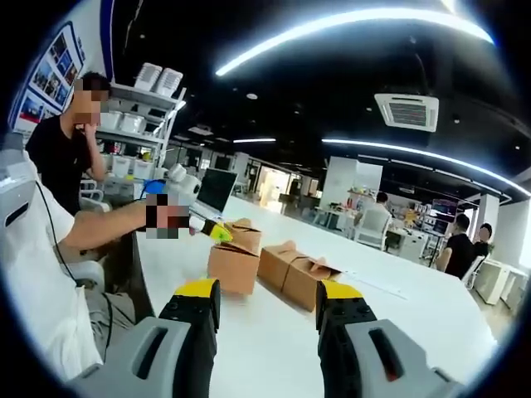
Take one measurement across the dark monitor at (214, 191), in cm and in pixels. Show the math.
Real size ~ 22.3 cm
Edges: (208, 206), (223, 170)
Apparent size = sqrt((223 - 208)**2 + (206 - 170)**2) = 39 px
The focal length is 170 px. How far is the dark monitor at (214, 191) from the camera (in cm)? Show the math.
Distance from the camera = focal length * real size / apparent size = 170 * 22.3 / 39 = 97.2 cm
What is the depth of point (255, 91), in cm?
291.5
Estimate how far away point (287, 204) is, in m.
5.18
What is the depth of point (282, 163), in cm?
523.8
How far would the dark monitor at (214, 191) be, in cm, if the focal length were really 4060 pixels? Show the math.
Distance from the camera = focal length * real size / apparent size = 4060 * 22.3 / 39 = 2321.5 cm
